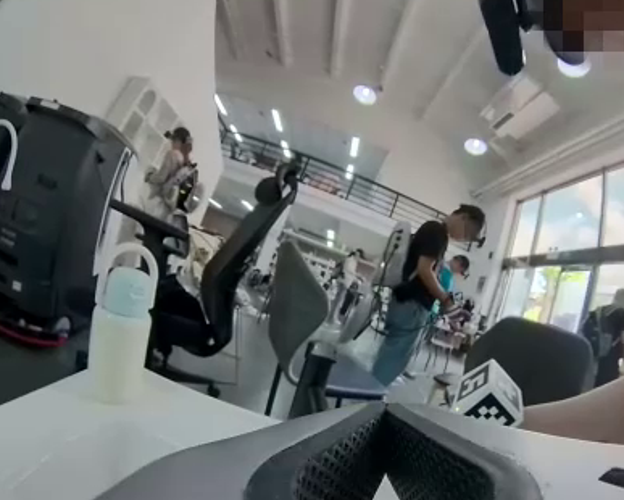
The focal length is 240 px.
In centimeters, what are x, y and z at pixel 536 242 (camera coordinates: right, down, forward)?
(456.9, -30.2, 373.7)

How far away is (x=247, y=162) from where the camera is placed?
6511mm

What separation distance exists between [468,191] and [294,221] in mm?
4754

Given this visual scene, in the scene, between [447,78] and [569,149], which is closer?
[569,149]

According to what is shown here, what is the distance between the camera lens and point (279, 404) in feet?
4.083

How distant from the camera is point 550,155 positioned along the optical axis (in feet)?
10.621

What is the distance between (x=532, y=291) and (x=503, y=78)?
4.418 meters

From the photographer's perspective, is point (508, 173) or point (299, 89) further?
point (299, 89)

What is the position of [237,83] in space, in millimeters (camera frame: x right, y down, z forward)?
(-2111, -4353, 6065)

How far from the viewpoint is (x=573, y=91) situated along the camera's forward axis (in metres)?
2.409

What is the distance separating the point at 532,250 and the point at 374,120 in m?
4.938

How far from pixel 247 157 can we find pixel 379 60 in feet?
13.290

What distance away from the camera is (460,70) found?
3.977 meters

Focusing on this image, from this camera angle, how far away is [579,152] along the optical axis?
275.8cm

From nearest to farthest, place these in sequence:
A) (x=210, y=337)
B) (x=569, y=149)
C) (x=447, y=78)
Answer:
(x=210, y=337)
(x=569, y=149)
(x=447, y=78)

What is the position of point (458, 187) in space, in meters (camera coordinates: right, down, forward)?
(3.762, -1.767, 5.656)

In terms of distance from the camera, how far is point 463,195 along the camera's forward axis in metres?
5.637

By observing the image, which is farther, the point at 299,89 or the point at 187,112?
the point at 299,89

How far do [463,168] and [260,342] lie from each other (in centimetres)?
640.9

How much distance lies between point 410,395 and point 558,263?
3856 millimetres

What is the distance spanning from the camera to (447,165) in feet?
18.664

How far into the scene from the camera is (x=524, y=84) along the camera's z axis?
2901 mm

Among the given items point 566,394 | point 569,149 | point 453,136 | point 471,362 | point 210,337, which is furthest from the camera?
point 453,136
